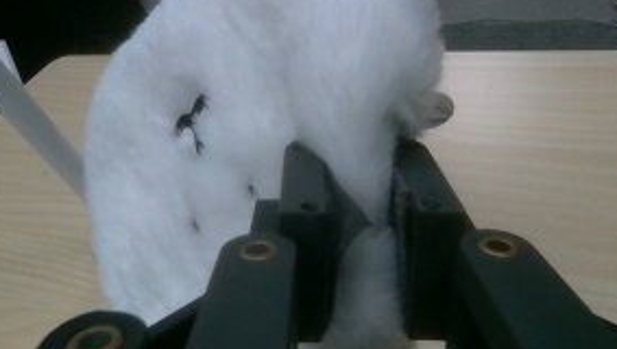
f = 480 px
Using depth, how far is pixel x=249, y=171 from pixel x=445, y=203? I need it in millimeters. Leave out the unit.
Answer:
52
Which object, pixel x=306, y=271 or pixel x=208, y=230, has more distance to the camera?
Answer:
pixel x=208, y=230
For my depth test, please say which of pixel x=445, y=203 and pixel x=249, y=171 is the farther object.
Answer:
pixel x=249, y=171
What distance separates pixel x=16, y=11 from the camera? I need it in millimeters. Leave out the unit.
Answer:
1114
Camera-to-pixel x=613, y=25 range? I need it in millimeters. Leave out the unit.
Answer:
1379
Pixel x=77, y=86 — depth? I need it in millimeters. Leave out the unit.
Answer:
602
